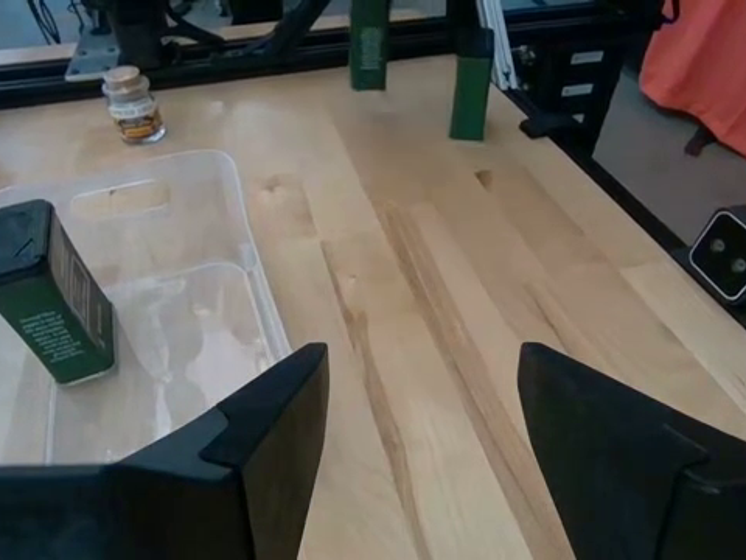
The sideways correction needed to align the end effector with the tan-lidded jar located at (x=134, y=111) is 0.228 metres left.
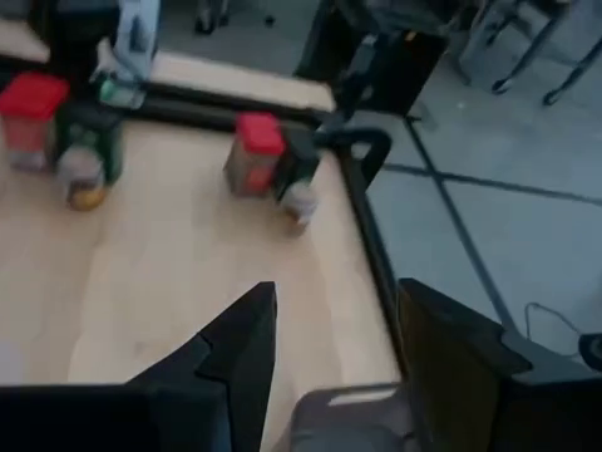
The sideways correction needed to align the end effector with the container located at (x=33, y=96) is 0.264 metres left.
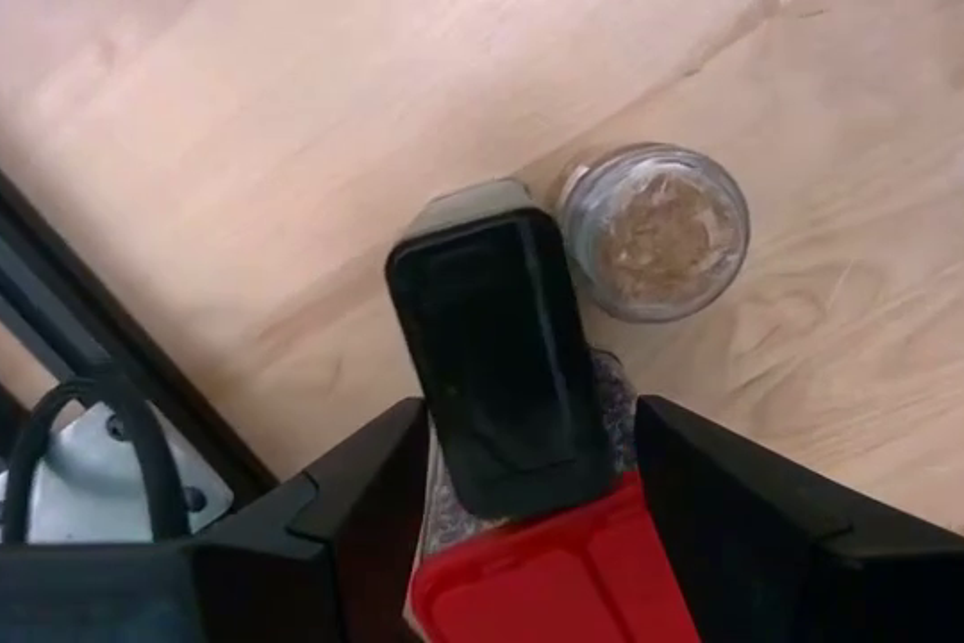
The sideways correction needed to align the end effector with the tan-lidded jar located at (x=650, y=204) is 0.027 metres right.
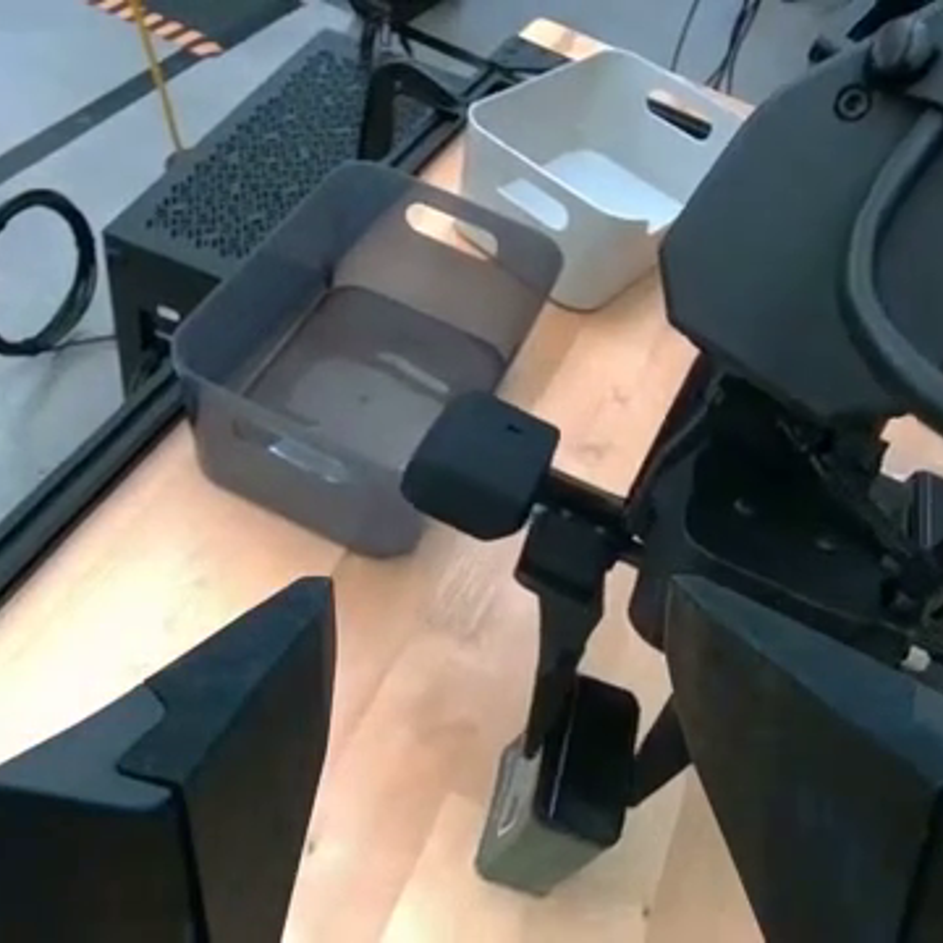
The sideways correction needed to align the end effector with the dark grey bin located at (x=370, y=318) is 0.043 metres left.
